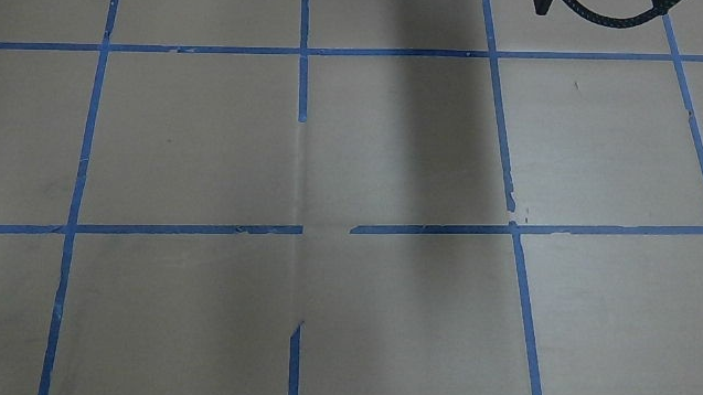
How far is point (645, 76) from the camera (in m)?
0.980
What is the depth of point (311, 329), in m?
0.798
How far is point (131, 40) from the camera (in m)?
0.969
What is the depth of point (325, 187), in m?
0.877
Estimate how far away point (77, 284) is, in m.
0.810
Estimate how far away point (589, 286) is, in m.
0.837
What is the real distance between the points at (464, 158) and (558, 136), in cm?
12.4
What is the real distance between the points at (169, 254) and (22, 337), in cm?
16.4
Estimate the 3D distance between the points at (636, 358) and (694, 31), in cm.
45.1
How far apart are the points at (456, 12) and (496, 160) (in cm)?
21.7
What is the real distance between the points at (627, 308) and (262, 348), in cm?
39.1
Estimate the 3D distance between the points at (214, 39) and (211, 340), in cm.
37.7
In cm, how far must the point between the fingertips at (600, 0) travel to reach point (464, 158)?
35.8
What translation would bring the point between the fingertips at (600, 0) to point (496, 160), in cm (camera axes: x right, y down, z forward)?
-2.2, 14.0, 32.9
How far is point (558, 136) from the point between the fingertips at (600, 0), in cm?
37.4
